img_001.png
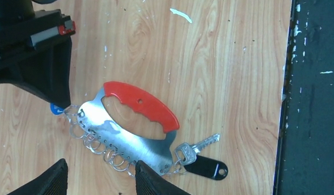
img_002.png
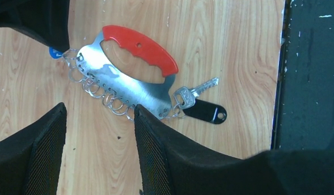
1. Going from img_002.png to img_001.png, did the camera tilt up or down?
Up
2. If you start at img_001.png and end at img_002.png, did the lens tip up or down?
Down
